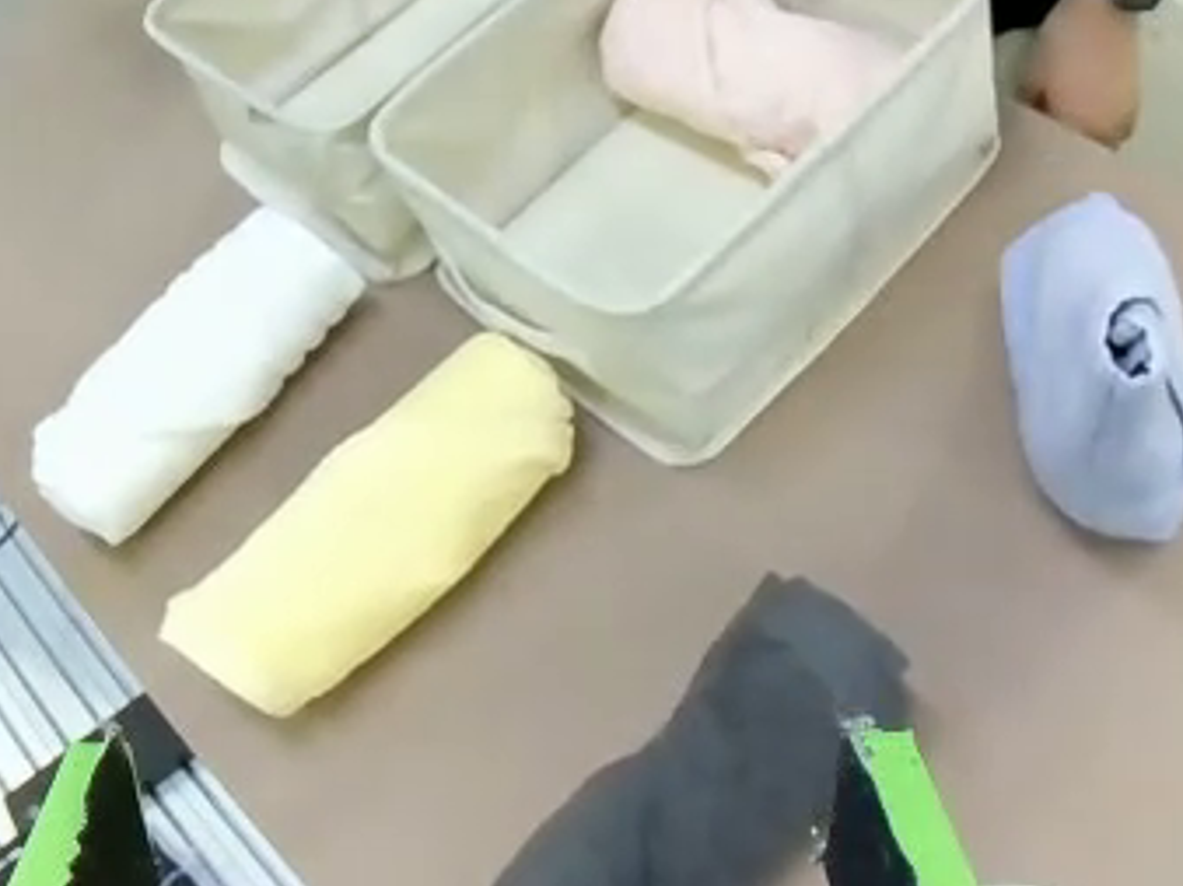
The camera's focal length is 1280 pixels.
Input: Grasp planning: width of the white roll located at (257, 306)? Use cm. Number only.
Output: 8.7
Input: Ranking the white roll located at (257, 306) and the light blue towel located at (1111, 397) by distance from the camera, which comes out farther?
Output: white roll
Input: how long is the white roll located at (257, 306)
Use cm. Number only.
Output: 21.4
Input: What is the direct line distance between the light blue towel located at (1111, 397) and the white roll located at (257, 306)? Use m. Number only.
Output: 0.466
